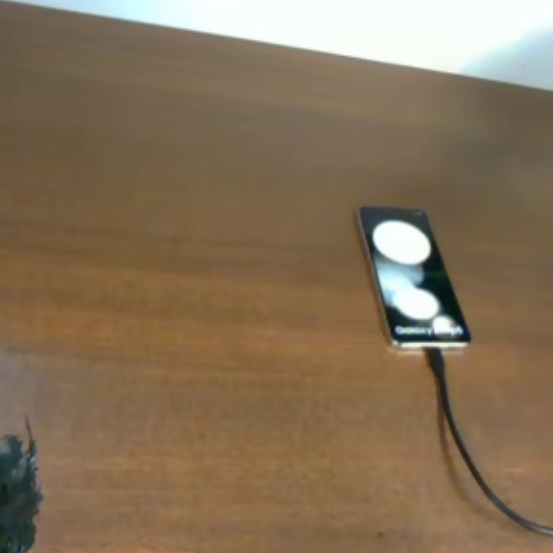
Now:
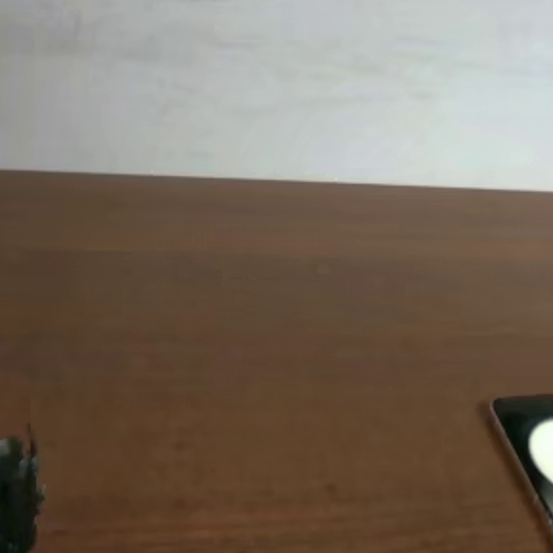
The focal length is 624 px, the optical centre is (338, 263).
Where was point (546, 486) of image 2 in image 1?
[376, 254]
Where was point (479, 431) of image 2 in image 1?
[348, 223]
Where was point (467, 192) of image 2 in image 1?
[384, 65]
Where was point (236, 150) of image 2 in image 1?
[210, 9]
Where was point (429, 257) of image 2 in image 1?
[343, 113]
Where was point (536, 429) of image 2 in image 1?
[380, 224]
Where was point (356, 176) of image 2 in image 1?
[302, 42]
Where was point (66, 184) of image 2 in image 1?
[76, 22]
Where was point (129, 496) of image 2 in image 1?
[146, 233]
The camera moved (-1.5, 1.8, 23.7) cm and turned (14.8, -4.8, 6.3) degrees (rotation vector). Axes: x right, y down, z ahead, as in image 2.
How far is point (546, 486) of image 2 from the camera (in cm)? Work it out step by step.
Same point in image 1: (376, 254)
Lens distortion: small
With the camera's turn undone = (376, 254) rotated by (-14.8, 4.8, -6.3) degrees = (439, 411)
Parallax in x = 439 − 546 = -107 px
Pixels from centre = 439 − 338 = 101 px
Depth = (focal length × move right − pixels from centre × move ahead) / parallax = (624 × (-1.5) − 101 × 23.7) / (-107) = (-936 − 2393.7) / (-107) = -3329.7 / (-107) = 31.1 cm
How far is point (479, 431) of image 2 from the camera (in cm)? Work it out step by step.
Same point in image 1: (348, 223)
Lens distortion: small
With the camera's turn undone = (348, 223) rotated by (-14.8, 4.8, -6.3) degrees = (406, 382)
Parallax in x = 406 − 479 = -73 px
Pixels from centre = 406 − 338 = 68 px
Depth = (focal length × move right − pixels from centre × move ahead) / parallax = (624 × (-1.5) − 68 × 23.7) / (-73) = (-936 − 1611.6) / (-73) = -2547.6 / (-73) = 34.9 cm
